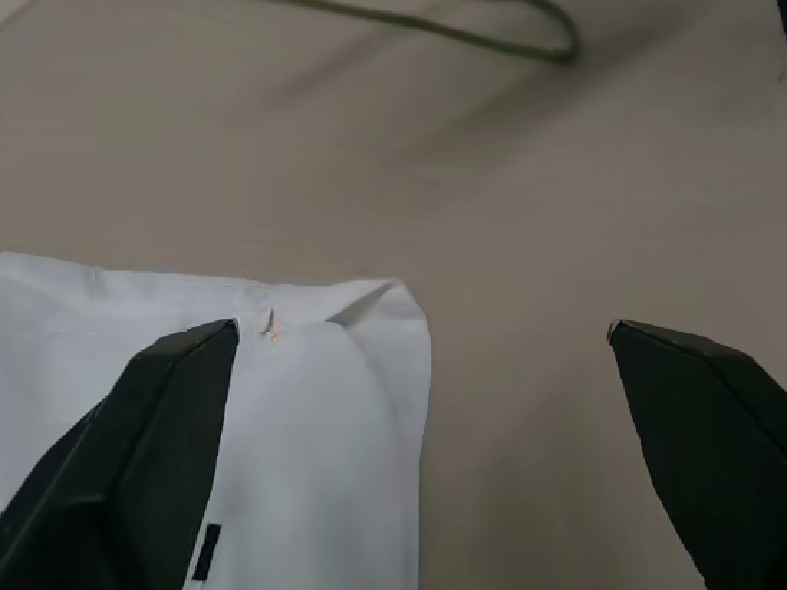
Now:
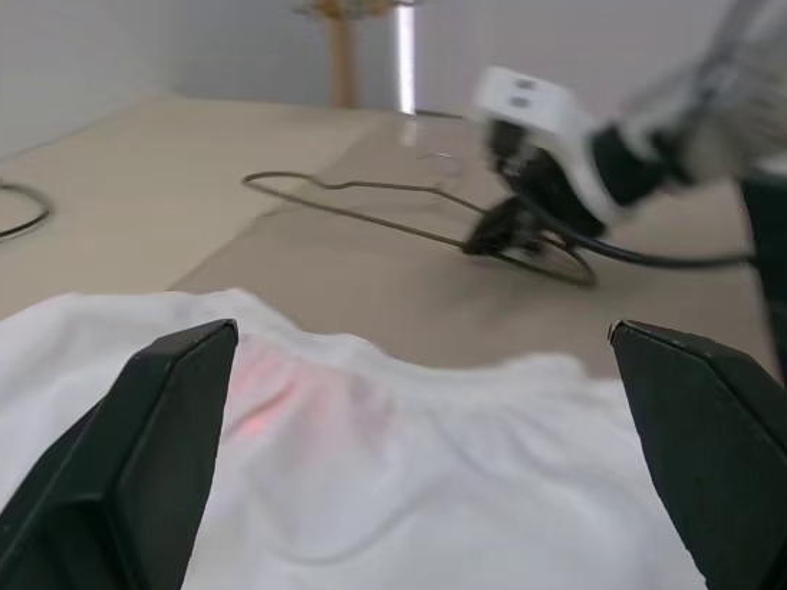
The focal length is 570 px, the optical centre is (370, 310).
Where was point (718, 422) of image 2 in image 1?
on the gripper
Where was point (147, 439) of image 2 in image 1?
on the gripper
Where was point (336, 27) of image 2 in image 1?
out of view
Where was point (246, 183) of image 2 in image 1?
out of view
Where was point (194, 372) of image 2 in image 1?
on the gripper
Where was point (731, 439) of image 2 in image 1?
on the gripper
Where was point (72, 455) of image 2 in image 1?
on the gripper
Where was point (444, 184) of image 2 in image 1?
out of view
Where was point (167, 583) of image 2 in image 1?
on the gripper
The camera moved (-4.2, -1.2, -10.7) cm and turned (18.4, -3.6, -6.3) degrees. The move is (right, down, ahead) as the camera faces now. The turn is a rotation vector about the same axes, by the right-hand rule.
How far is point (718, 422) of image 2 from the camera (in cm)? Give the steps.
Same point in image 1: it moves with the camera, so can't triangulate
Depth ≈ 7.4 cm
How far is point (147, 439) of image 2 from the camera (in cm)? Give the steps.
Same point in image 1: it moves with the camera, so can't triangulate
Depth ≈ 6.5 cm
